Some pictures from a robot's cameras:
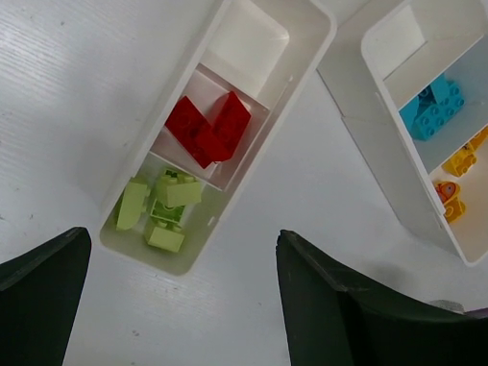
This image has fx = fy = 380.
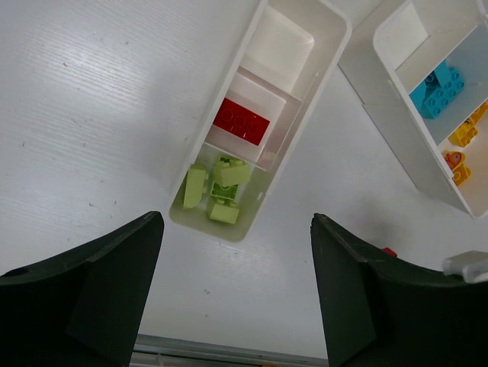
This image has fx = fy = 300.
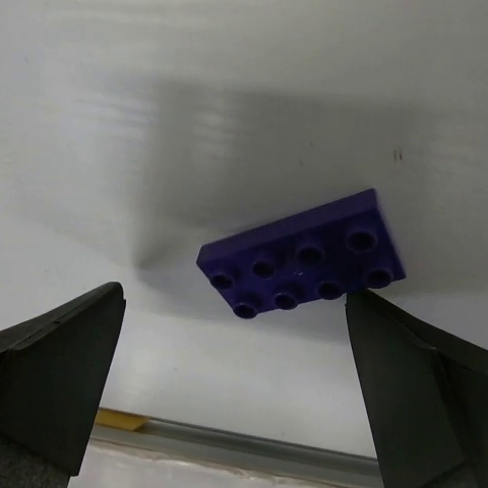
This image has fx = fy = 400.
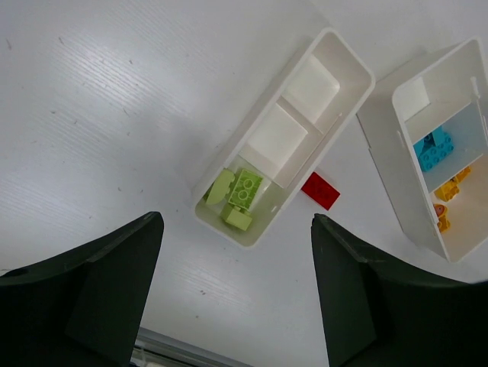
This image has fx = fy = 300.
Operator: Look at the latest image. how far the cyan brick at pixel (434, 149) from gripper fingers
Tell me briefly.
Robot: approx 17.4 inches
